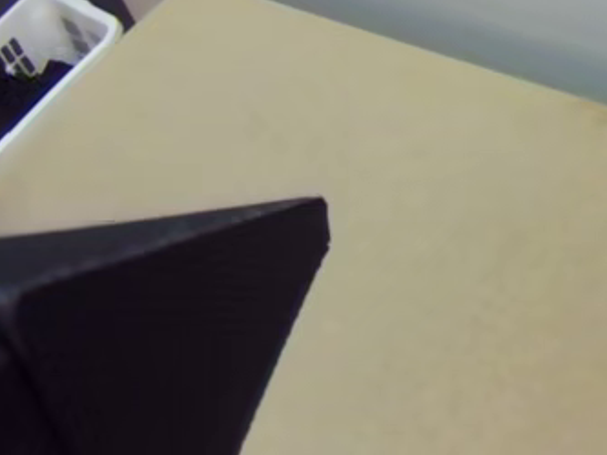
Query: Please compute the straight-line distance between the point at (525, 253) and the point at (239, 175). (Unit: centimetres)
Result: 26.7
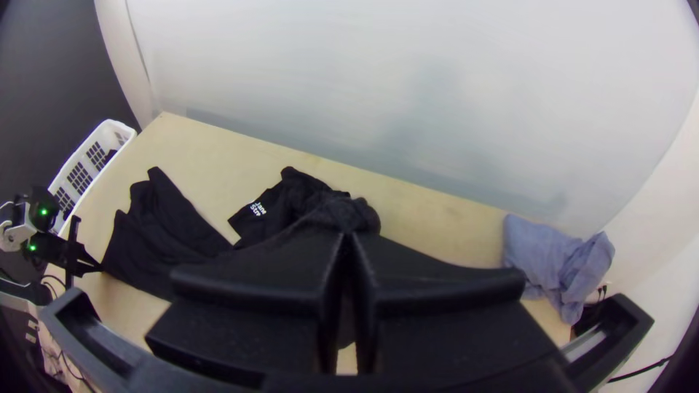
Query: Please compute the straight-line distance between the point at (351, 52) and the point at (401, 255). (Unit: centimetres)
Result: 47.7
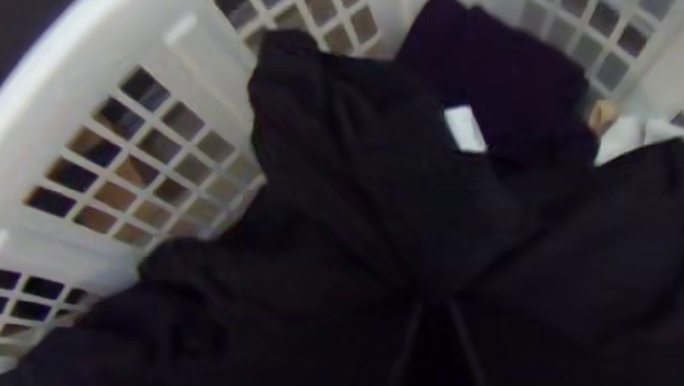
Query: Please compute the straight-line distance between the point at (667, 118) and the point at (659, 61). (Unit: centimetres)
Result: 4.2
